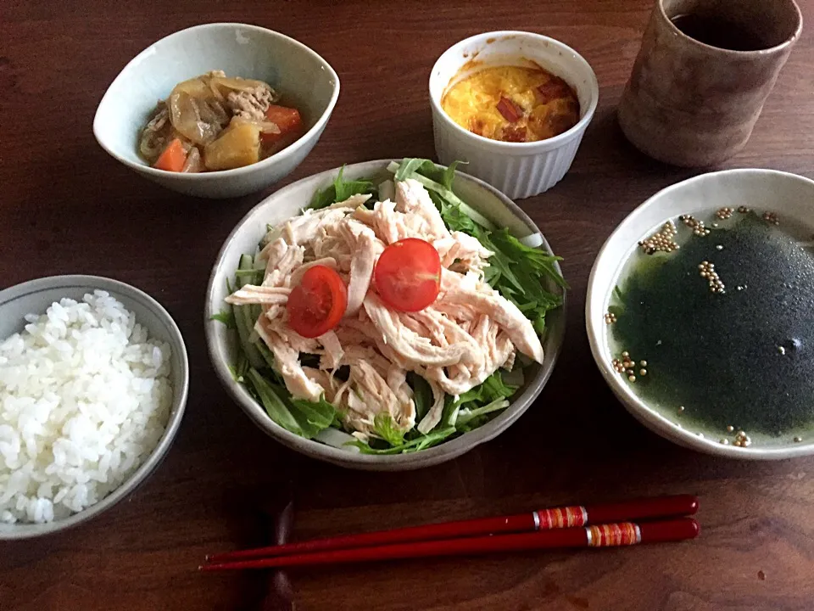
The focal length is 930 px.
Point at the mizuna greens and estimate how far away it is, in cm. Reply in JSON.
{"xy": [458, 411], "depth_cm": 41.6}
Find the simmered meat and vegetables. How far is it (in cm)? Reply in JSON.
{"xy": [217, 125], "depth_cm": 51.3}
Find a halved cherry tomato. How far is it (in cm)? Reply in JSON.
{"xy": [409, 274], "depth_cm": 41.3}
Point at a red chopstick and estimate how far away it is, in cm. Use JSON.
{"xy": [487, 545], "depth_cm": 40.3}
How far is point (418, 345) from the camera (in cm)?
41.5
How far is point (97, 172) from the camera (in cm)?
53.8
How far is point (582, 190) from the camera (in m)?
0.53
